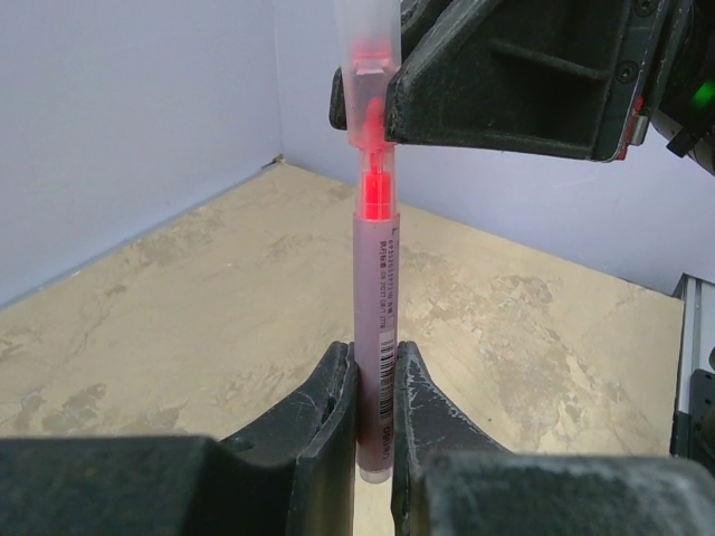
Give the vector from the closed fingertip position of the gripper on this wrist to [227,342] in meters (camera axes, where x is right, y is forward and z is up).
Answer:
(-0.151, 0.402, -0.057)

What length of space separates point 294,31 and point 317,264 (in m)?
0.416

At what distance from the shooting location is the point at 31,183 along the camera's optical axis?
23.49 inches

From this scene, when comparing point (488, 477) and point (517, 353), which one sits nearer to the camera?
point (488, 477)

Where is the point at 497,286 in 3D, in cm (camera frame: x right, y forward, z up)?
(19.1, 64.0, -2.5)

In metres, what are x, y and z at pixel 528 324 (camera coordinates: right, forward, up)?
(0.214, 0.581, -0.070)

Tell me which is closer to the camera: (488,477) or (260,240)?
(488,477)

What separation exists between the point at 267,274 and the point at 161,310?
13.4 cm

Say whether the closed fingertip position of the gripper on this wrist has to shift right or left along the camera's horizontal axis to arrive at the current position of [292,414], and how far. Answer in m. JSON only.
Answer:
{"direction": "left", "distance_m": 0.019}

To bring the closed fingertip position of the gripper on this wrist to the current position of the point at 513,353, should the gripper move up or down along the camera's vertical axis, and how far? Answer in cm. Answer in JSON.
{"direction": "down", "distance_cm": 7.4}

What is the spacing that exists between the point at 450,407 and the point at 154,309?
558 mm

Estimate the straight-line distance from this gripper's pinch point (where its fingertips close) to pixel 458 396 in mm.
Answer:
374

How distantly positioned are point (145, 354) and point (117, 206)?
26.8 centimetres

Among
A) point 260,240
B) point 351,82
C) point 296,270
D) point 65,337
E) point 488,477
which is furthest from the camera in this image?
point 260,240

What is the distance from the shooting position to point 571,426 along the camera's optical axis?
1.522ft

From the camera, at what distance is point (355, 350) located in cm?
12.0

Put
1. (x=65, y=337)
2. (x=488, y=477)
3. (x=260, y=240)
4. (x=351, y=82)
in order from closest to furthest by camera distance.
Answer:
(x=488, y=477) < (x=351, y=82) < (x=65, y=337) < (x=260, y=240)

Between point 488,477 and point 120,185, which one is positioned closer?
point 488,477

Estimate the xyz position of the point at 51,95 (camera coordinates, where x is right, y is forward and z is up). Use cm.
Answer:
(-34.5, 58.1, 19.6)

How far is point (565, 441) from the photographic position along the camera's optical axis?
45.0 cm

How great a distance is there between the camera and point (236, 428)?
46.2 centimetres

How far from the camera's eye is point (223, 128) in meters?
0.818

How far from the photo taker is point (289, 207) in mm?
791

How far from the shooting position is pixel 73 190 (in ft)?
2.099

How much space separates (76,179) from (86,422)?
12.79 inches

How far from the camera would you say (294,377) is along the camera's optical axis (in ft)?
1.652

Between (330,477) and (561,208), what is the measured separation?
2.312 ft
